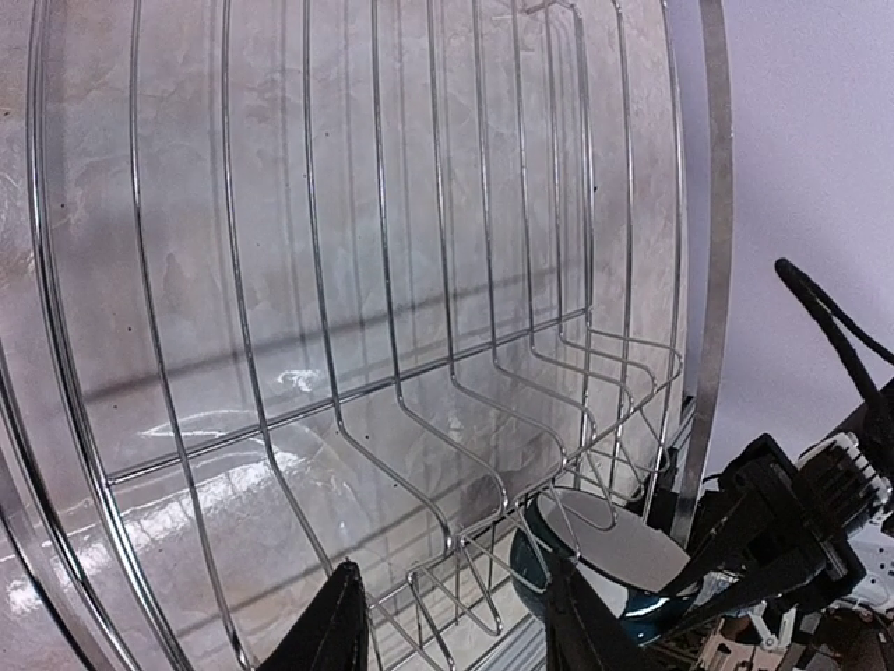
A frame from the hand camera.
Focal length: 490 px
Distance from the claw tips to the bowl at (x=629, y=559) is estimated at 0.15 m.
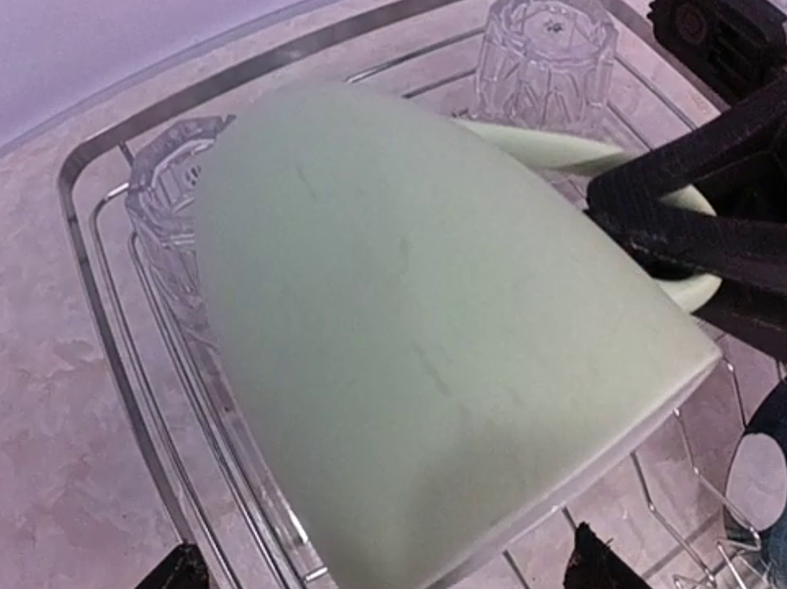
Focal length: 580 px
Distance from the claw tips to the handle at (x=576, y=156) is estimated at 0.10 m.
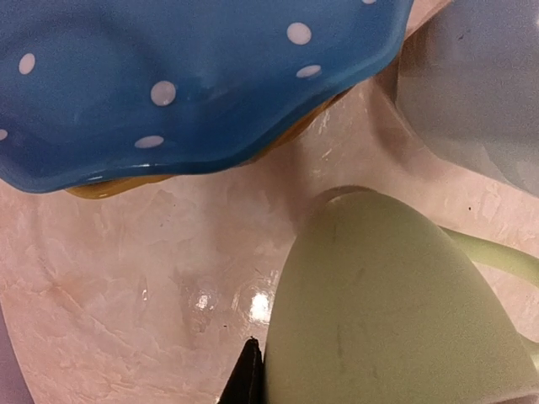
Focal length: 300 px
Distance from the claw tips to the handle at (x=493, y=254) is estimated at 0.16 m.
